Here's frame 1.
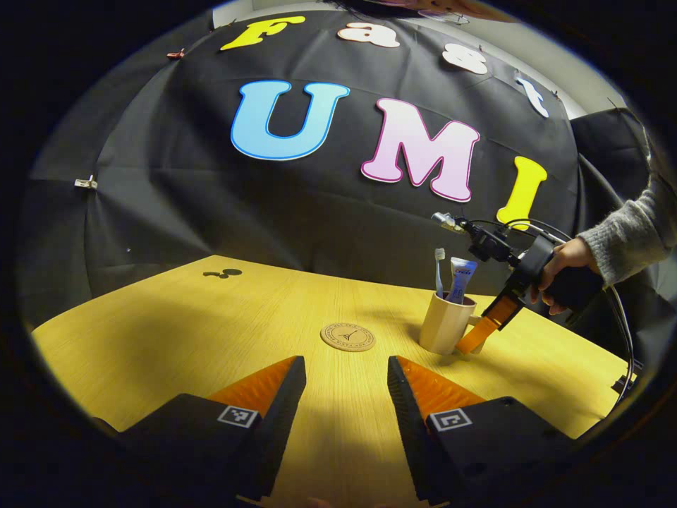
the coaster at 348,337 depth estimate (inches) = 13.9
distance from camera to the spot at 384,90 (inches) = 19.7
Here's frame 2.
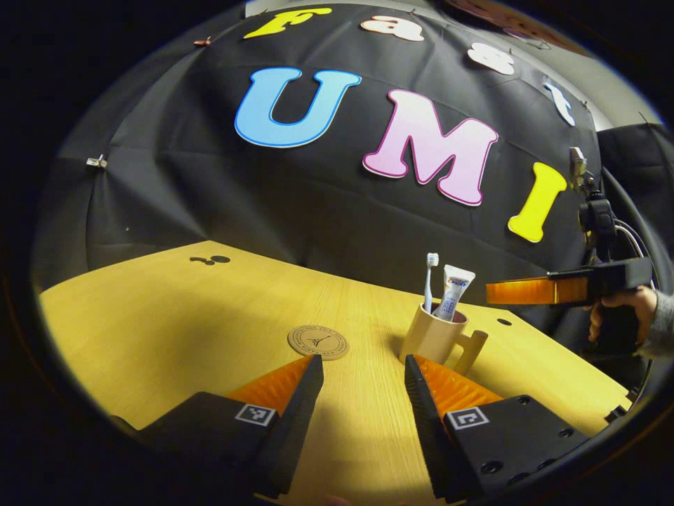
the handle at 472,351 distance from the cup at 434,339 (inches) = 2.3
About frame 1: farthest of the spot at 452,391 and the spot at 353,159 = spot at 353,159
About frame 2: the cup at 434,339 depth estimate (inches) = 10.4
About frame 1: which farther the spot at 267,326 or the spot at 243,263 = spot at 243,263
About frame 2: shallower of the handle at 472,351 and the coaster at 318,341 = handle
